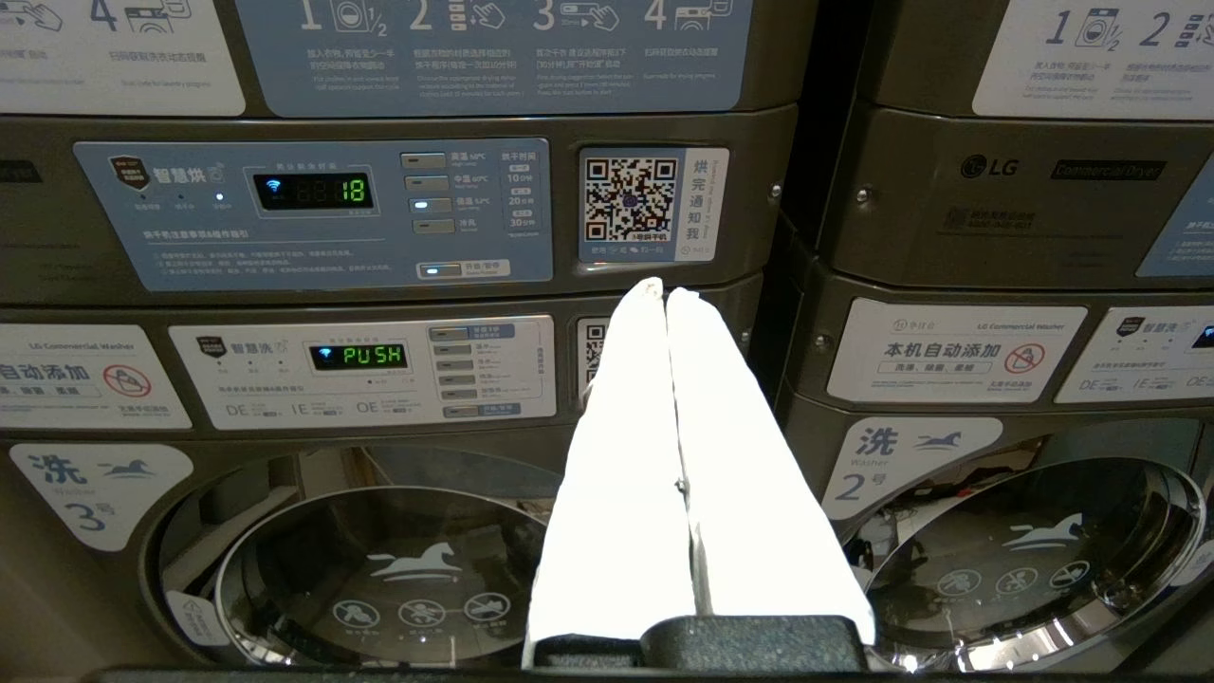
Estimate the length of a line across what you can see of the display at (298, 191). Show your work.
Real size ≈ 6.9 cm
Edges: (257, 192), (370, 190)
Size in pixels = √((370 − 257)² + (192 − 190)²) = 113 px
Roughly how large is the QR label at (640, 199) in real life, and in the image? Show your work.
Real size ≈ 6.1 cm
Edges: (584, 199), (674, 199)
Size in pixels = 674 − 584 = 90 px
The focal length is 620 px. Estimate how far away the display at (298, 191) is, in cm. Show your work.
Distance = focal length × real size / size in pixels = 620 × 6.9 / 113 = 37.9 cm
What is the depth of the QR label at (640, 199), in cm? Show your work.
Distance = focal length × real size / size in pixels = 620 × 6.1 / 90 = 42.0 cm
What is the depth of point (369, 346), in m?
0.46
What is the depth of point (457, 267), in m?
0.43
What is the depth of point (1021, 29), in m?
0.37
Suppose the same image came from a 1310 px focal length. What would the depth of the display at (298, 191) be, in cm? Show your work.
Distance = focal length × real size / size in pixels = 1310 × 6.9 / 113 = 80.0 cm
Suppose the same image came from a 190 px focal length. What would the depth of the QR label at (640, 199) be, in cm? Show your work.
Distance = focal length × real size / size in pixels = 190 × 6.1 / 90 = 12.9 cm
